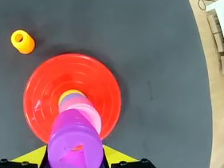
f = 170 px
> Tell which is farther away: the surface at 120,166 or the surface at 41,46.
That's the surface at 41,46.
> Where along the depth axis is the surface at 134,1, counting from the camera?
The surface at 134,1 sits about 32.7 cm away.
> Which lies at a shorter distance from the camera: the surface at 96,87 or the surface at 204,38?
Looks like the surface at 96,87.
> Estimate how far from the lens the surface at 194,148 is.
Depth: 37.9 cm.
